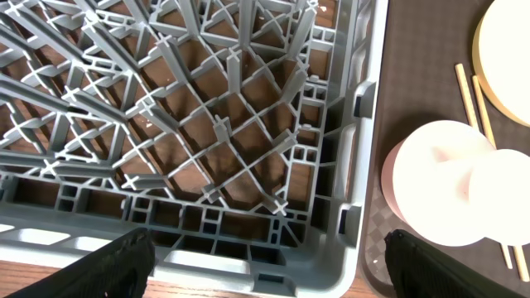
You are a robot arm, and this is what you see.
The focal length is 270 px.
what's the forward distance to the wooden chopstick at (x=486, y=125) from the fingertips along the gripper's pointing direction 22.2 centimeters
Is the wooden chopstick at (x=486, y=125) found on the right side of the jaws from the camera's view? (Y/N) Y
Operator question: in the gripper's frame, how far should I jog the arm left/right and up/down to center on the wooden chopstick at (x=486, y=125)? 25.7 centimeters right and 4.0 centimeters down
